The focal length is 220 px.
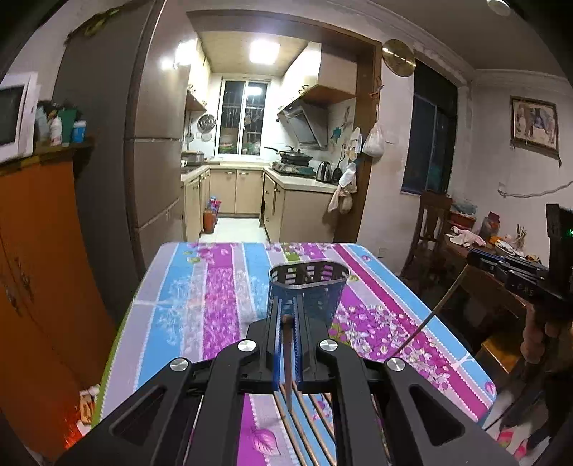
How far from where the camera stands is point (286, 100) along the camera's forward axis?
7.856ft

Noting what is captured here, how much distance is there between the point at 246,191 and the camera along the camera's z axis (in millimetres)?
3170

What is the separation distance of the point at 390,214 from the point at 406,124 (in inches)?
31.85

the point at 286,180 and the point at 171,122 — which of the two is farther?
the point at 286,180

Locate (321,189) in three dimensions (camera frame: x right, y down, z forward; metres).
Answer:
(0.307, -0.466, 1.826)

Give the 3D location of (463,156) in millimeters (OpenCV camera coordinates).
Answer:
(1917, -947, 1661)

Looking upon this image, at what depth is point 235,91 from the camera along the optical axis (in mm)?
2923

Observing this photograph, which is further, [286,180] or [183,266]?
[286,180]

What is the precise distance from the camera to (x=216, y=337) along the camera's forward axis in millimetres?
393

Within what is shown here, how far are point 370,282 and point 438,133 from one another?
2017 millimetres

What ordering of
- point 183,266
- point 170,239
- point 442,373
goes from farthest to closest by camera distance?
point 170,239 > point 183,266 > point 442,373

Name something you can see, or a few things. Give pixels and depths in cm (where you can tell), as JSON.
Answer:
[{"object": "single brown chopstick", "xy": [287, 362]}, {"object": "perforated blue utensil holder", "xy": [308, 290], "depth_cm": 35.4}, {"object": "desk", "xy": [201, 287], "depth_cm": 52.9}]

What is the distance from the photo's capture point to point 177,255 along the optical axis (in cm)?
65.3

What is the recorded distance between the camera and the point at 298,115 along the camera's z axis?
2.310m

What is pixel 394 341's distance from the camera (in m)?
0.418

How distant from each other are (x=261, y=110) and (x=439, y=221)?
10.269 feet

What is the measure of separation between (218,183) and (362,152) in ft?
7.170

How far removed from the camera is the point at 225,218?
3.237 meters
